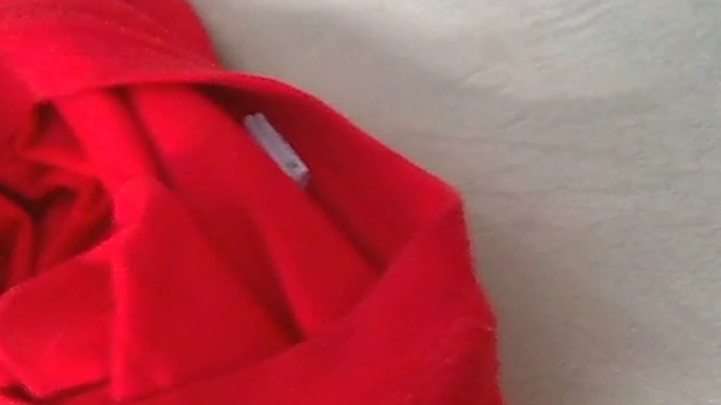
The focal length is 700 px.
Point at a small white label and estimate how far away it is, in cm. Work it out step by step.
Location: (276, 150)
Edge pixels: (248, 116), (308, 181)
Apparent size = sqrt((308 - 248)**2 + (181 - 116)**2) = 88 px
Real size ~ 2.3 cm
Distance = focal length * real size / apparent size = 700 * 2.3 / 88 = 18.3 cm
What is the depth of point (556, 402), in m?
0.157
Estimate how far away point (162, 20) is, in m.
0.219
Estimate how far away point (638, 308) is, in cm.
14.8
